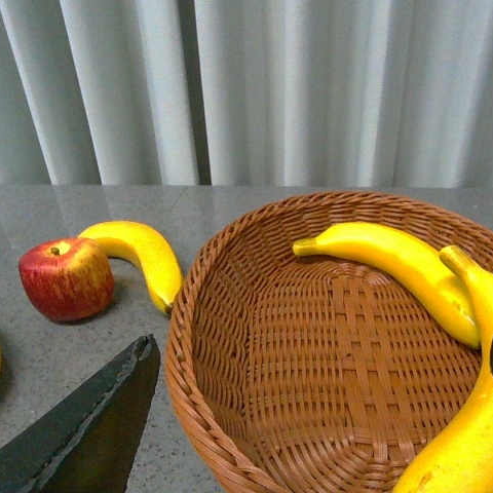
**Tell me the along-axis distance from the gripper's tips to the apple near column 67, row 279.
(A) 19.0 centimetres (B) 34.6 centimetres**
A

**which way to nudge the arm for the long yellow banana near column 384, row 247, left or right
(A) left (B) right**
B

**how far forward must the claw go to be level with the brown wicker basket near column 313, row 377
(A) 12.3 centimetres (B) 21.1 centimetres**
A

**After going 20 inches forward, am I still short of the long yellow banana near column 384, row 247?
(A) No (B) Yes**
A

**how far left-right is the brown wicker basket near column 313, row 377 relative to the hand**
1.5 centimetres to the right

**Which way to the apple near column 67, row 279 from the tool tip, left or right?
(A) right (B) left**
B

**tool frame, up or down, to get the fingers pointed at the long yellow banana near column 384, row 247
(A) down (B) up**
A

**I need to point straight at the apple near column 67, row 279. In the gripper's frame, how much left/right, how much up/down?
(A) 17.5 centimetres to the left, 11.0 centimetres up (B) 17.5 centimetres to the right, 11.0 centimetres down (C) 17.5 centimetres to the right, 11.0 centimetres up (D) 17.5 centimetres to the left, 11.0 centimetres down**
D

